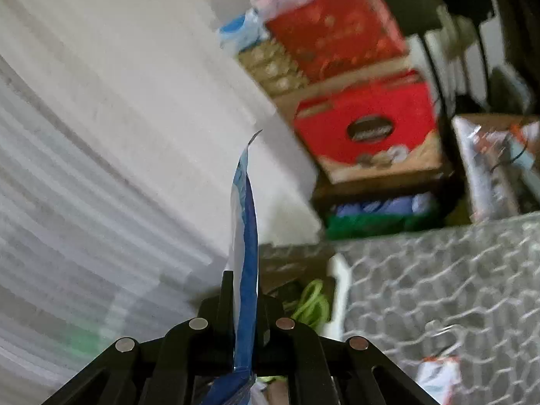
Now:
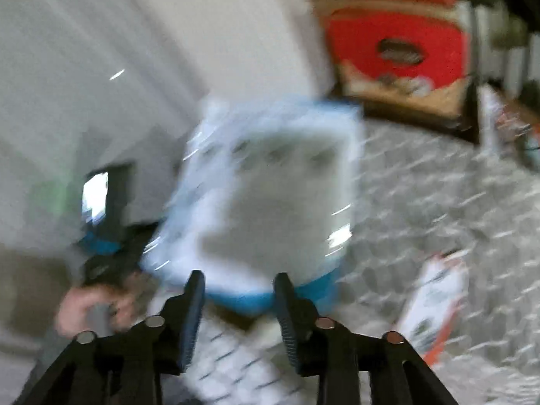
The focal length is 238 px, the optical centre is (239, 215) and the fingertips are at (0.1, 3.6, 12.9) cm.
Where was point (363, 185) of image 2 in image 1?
[357, 314]
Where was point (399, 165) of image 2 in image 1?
[388, 282]
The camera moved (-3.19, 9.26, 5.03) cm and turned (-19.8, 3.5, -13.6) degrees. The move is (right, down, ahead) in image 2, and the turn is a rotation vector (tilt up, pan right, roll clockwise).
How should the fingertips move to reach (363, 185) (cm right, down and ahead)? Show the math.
In image 1: (357, 314)
Lens distortion: too large to triangulate
Depth ≈ 24.6 cm
Right of the camera ≈ 14.3 cm
Down from the camera ≈ -3.4 cm
Offset = (right, down, depth) - fingertips = (14.3, -3.4, 24.6) - (0.1, 3.6, 12.9) = (14.2, -7.0, 11.7) cm
If I closed now, would that point be between the fingertips? no
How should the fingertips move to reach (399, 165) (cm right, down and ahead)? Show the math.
In image 1: (388, 282)
Lens distortion: too large to triangulate
Depth ≈ 23.1 cm
Right of the camera ≈ 19.1 cm
Down from the camera ≈ -6.0 cm
Offset = (right, down, depth) - fingertips = (19.1, -6.0, 23.1) - (0.1, 3.6, 12.9) = (19.0, -9.6, 10.2) cm
If I closed now, would that point be between the fingertips? no
